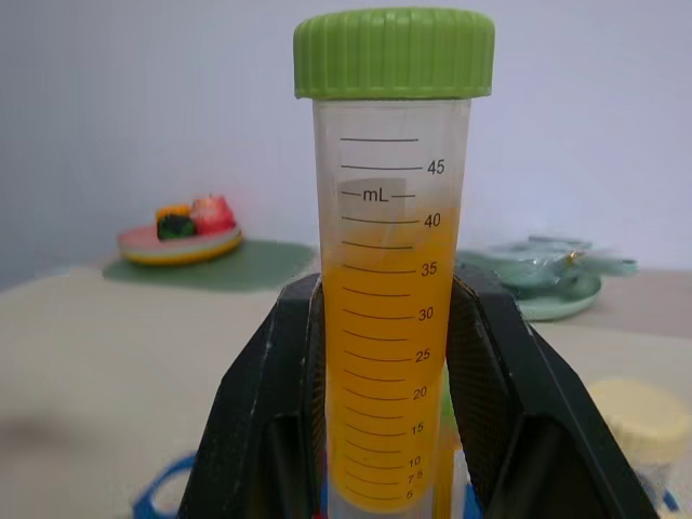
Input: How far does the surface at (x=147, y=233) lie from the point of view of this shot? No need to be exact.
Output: Roughly 77 cm
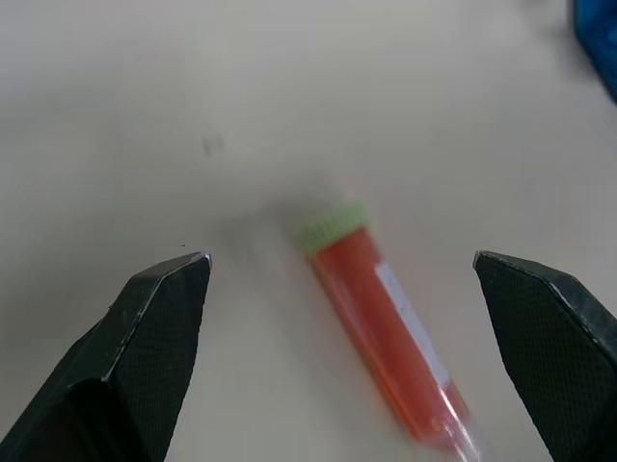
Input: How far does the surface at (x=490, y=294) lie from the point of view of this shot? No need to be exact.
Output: Roughly 9 cm
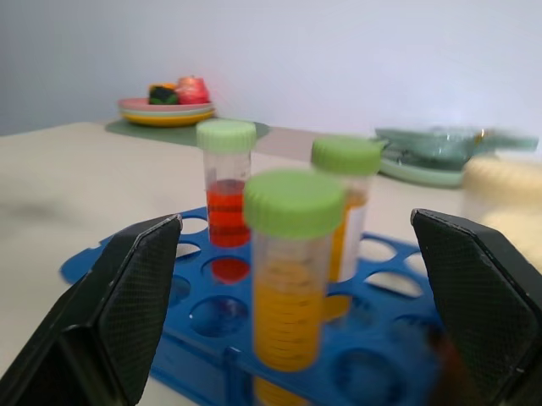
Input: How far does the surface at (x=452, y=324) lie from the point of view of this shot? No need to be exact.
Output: Roughly 8 cm
